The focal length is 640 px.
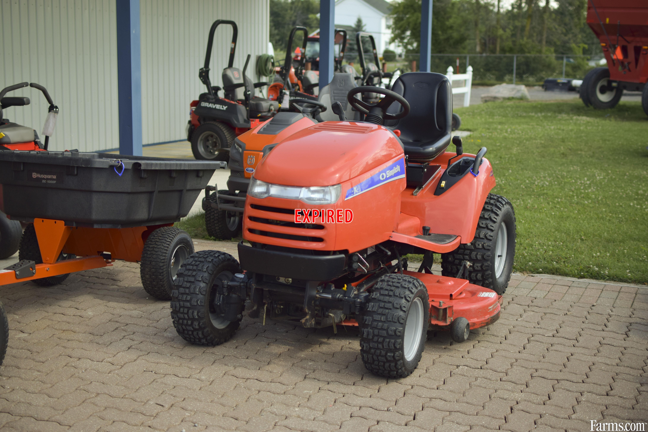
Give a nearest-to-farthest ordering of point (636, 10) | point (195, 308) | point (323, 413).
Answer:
point (323, 413) < point (195, 308) < point (636, 10)

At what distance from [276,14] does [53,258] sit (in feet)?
239

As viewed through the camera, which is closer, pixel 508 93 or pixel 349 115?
pixel 349 115

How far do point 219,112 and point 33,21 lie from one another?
2.90 meters

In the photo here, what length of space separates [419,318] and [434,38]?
44.5 m

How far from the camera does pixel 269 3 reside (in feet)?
48.9

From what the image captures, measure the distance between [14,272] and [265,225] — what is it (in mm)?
1510

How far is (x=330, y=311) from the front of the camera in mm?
3508

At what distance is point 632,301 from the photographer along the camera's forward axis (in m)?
4.80

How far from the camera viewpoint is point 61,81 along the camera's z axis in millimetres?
9812

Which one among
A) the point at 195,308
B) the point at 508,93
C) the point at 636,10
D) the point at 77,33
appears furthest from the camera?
the point at 508,93

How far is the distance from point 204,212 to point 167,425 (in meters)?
4.28

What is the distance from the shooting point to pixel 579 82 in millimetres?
28875

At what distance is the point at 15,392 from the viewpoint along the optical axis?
3176 millimetres

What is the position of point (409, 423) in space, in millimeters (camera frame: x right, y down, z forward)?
(396, 968, 2986)

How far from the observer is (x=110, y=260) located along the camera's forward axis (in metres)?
4.54

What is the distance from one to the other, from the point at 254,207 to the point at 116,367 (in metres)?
1.16

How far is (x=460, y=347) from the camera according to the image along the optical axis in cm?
392

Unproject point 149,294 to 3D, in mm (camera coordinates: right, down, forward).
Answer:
(-1240, 559, 4570)

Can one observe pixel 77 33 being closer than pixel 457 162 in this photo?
No

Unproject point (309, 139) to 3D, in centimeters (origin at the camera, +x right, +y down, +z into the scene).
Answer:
(-8, -43, 363)

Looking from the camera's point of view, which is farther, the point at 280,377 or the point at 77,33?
the point at 77,33

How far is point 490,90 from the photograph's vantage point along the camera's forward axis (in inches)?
967
